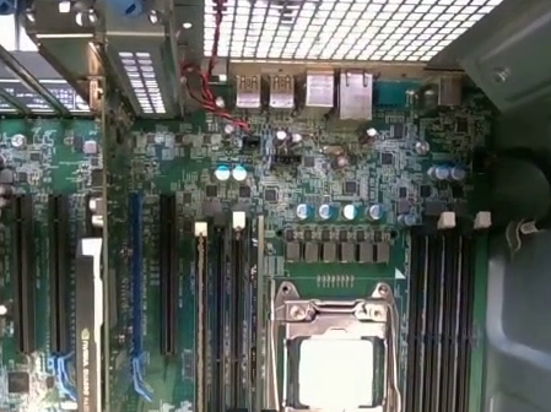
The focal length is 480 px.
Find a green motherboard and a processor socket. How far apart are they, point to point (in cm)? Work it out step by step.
Green motherboard: at (219, 221), depth: about 25.9 cm
Processor socket: at (333, 345), depth: about 27.5 cm
Gap across the image: about 9.5 cm
Depth gap = 27.5 - 25.9 = 1.6 cm
Total distance = sqrt(gap across the image^2 + depth gap^2) = sqrt(9.5^2 + 1.6^2) = 9.6 cm
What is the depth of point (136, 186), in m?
0.274
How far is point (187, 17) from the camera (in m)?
0.188
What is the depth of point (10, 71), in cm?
20.1
